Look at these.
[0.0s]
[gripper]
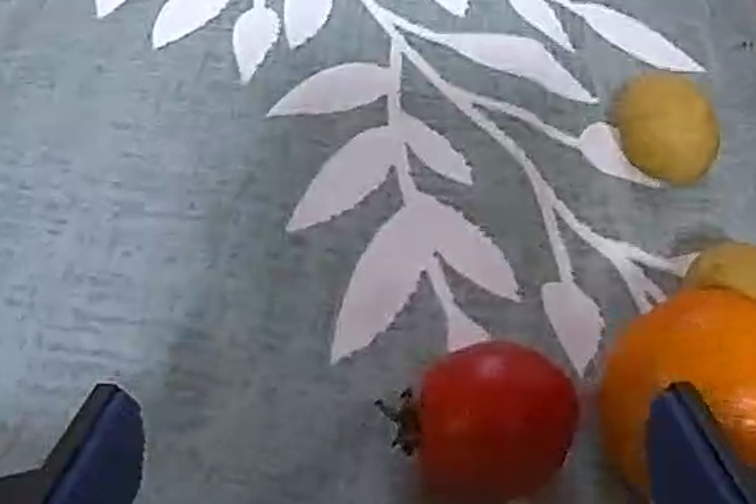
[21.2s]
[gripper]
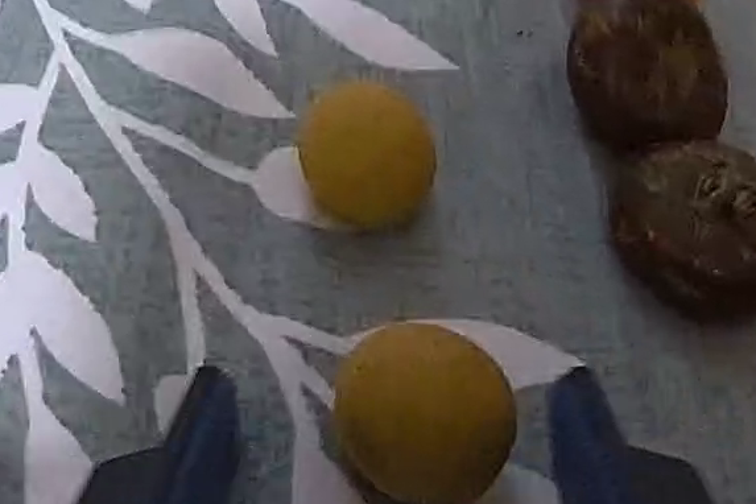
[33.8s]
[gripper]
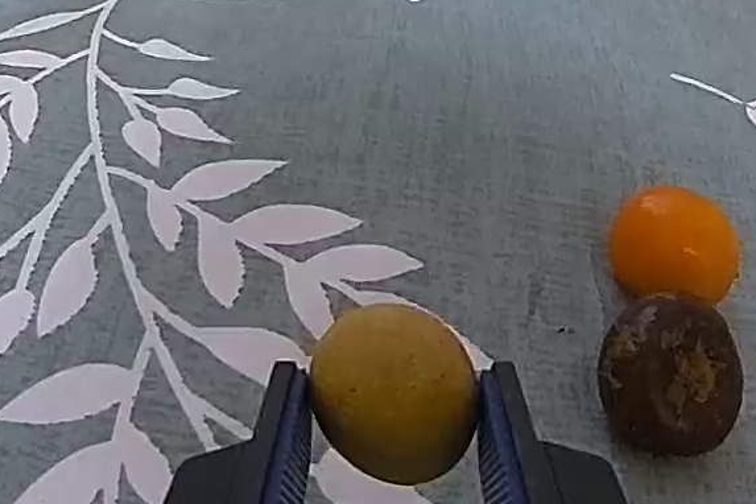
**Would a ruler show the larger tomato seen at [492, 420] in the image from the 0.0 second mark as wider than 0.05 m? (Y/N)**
N

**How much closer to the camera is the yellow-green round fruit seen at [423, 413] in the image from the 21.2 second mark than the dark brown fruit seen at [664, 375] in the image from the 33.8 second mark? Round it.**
0.08 m

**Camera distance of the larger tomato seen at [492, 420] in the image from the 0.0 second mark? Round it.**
Approximately 0.13 m

